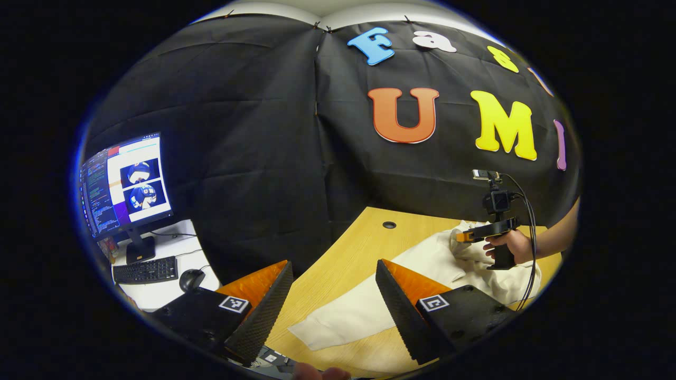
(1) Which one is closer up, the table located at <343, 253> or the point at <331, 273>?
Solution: Closer: the point at <331, 273>
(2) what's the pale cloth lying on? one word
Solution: table
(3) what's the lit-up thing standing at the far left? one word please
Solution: monitor
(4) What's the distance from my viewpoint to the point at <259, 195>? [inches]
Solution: Looks like 26.4 in.
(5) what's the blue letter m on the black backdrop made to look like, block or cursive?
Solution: the m is yellow, not blue, and it's block style
